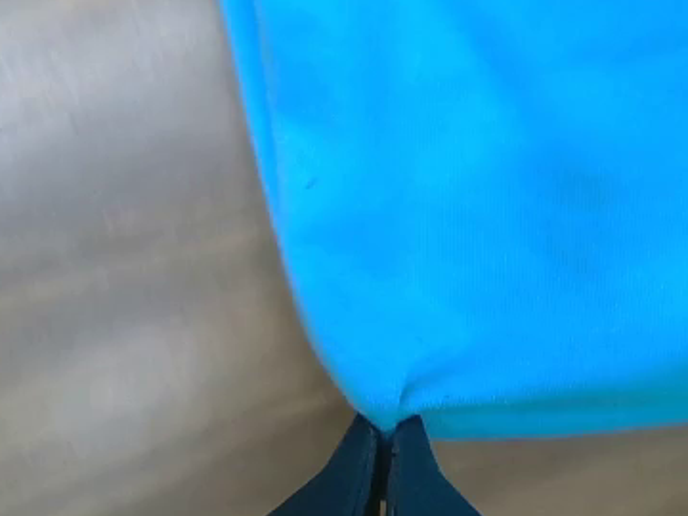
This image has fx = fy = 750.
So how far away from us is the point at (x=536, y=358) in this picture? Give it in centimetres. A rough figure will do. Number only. 14
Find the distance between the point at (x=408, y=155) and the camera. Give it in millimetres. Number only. 130
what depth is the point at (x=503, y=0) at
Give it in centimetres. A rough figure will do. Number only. 12
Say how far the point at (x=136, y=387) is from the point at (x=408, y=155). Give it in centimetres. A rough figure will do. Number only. 7
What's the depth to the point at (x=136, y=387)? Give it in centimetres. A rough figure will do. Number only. 15
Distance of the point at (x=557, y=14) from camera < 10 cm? No.
